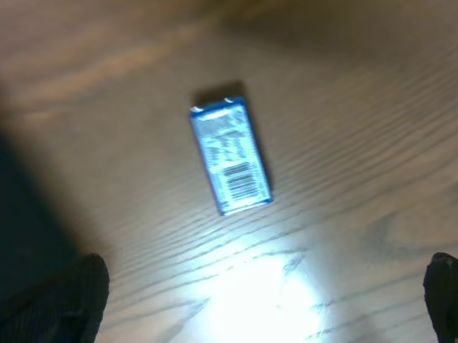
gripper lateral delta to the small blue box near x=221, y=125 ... 3 centimetres to the left
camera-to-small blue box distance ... 22 centimetres
